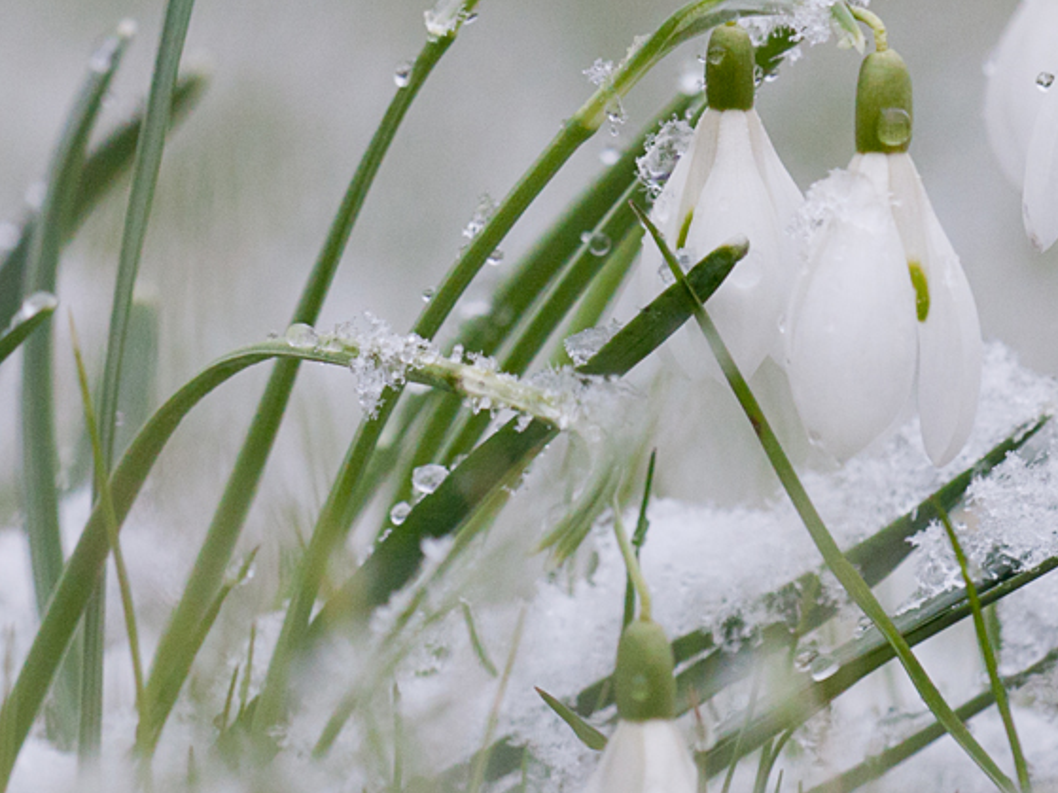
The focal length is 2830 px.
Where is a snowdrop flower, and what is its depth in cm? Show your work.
Pixel: (881, 294)
Edges: (881, 36), (884, 430)
Size in the image = √((884 - 881)² + (430 - 36)²) = 394 px
Physical size ≈ 2.4 cm
Depth = focal length × physical size / size in the image = 2830 × 2.4 / 394 = 17.2 cm
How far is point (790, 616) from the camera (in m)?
0.203
